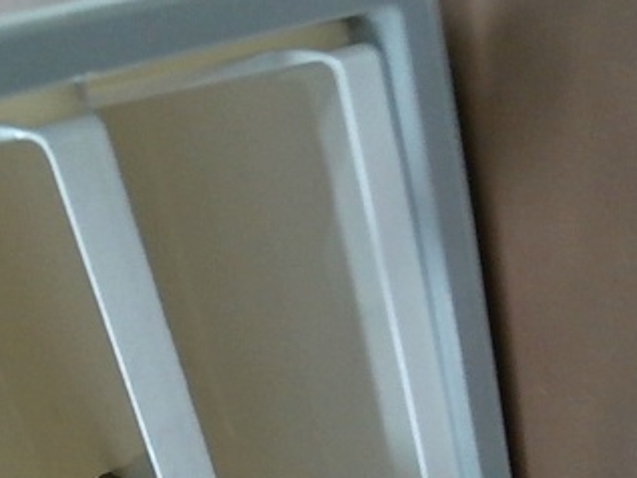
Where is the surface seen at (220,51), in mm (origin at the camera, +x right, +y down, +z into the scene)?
(-20, -39, 166)

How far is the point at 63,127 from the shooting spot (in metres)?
0.145

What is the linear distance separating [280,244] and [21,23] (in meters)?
0.123

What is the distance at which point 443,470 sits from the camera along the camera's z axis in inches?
8.24

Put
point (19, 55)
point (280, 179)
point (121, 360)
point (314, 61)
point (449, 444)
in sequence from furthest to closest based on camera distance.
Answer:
point (280, 179), point (449, 444), point (314, 61), point (121, 360), point (19, 55)

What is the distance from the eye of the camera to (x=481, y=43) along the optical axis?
187mm

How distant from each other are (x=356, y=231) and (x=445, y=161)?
0.028m

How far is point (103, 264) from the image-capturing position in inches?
6.07

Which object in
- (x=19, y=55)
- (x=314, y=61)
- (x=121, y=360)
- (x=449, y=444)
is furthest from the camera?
(x=449, y=444)

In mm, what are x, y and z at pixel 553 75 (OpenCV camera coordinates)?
(51, -35, 172)

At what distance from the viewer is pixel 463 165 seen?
0.203 m

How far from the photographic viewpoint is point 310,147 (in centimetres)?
20.6

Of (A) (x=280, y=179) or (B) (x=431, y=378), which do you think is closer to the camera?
(B) (x=431, y=378)

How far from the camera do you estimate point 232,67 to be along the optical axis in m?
0.172

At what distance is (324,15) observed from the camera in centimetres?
17.0

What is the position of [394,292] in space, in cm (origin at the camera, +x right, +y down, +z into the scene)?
(1.9, 1.4, 19.6)

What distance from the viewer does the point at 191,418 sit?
16.7cm

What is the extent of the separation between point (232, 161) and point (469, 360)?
0.103 meters

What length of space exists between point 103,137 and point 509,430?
0.138 metres

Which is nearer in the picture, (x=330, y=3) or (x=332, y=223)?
(x=330, y=3)

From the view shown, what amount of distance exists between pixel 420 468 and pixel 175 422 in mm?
77

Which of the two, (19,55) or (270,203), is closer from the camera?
(19,55)

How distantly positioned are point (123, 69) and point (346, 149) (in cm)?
6.2
